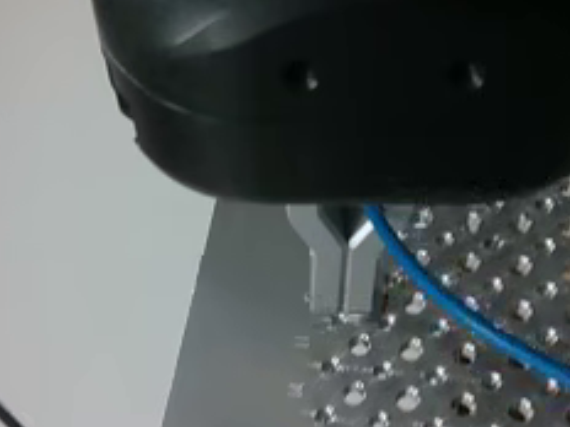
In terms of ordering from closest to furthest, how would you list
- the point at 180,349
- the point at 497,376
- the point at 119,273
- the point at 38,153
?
the point at 497,376, the point at 180,349, the point at 119,273, the point at 38,153

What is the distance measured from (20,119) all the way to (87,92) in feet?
0.118

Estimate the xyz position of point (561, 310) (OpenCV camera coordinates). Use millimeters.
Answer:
(107, 38, 288)

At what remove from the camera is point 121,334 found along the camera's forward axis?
0.310m

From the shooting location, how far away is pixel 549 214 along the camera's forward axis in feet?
1.023

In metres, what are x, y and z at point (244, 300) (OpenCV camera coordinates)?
(-0.017, 0.036, 0.309)

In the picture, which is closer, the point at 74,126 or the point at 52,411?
the point at 52,411

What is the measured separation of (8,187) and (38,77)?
0.071 meters

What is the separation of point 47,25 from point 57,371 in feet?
0.682

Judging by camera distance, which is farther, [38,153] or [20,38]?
[20,38]

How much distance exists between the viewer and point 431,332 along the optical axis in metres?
0.290

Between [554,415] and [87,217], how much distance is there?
0.217 metres

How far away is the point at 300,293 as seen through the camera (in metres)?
0.307

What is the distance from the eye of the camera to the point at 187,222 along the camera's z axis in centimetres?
33.6

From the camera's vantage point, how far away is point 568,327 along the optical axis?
284mm

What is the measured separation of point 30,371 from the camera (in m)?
0.307

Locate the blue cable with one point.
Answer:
(549, 366)

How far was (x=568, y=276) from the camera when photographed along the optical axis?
11.63 inches
